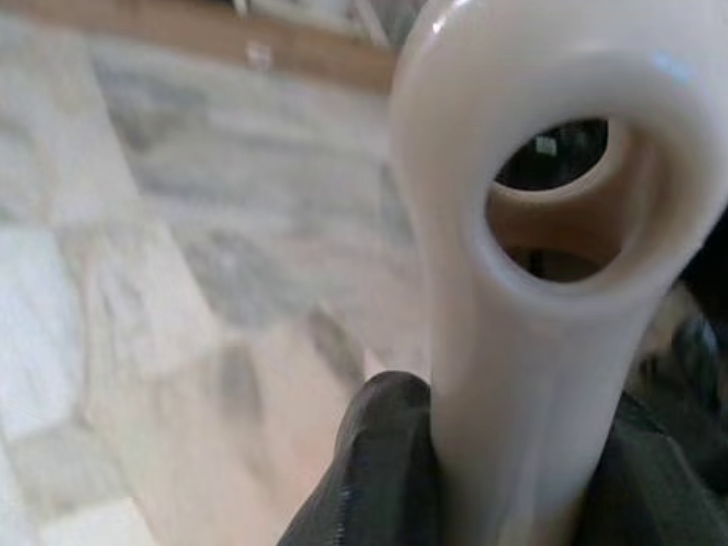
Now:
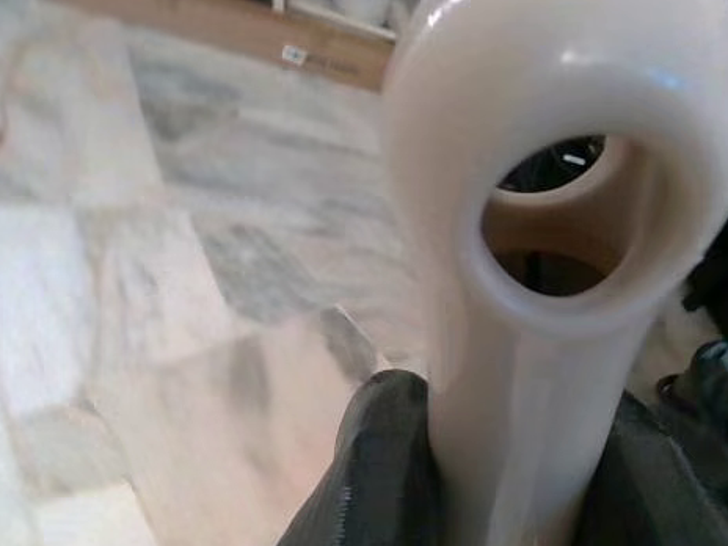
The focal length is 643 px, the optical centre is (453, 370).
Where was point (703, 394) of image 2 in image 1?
[685, 369]
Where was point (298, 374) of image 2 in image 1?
[289, 377]
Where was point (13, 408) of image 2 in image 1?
[9, 431]
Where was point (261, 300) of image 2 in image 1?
[246, 306]
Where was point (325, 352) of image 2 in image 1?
[313, 353]
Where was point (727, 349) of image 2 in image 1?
[705, 323]
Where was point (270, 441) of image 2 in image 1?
[266, 445]
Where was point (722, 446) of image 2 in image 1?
[706, 419]
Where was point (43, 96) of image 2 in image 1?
[10, 114]
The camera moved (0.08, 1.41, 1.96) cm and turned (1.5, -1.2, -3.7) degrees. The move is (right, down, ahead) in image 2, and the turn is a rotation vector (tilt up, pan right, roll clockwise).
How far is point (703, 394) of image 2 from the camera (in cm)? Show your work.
In image 1: (685, 369)
Lens distortion: small
With the camera's turn undone = (685, 369) rotated by (-1.5, 1.2, 3.7) degrees = (700, 401)
Parallax in y = 401 - 394 = 7 px, too small to triangulate
Depth ≈ 95.7 cm
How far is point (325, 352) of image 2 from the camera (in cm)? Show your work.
In image 1: (313, 353)
Lens distortion: small
With the camera's turn undone = (313, 353) rotated by (-1.5, 1.2, 3.7) degrees = (328, 361)
Parallax in y = 361 - 352 = 9 px, too small to triangulate
Depth ≈ 98.1 cm
